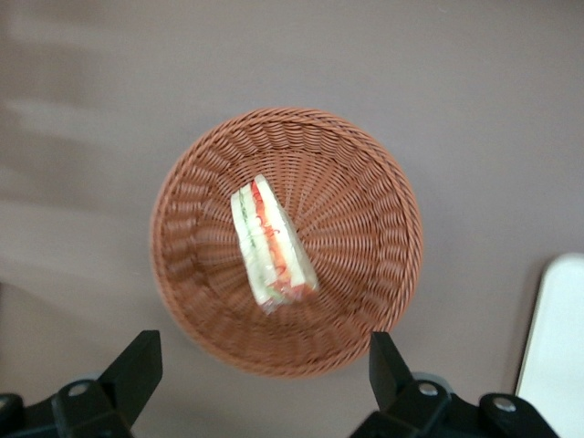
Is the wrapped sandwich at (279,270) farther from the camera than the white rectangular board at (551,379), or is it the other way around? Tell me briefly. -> Farther: the white rectangular board
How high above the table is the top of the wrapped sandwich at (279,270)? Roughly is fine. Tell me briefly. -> It reaches 13 cm.
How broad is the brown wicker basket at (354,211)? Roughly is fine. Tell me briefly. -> Best guess: 29 cm.
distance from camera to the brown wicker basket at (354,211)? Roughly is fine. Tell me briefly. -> It's roughly 41 cm from the lens.
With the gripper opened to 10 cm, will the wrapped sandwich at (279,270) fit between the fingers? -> Yes
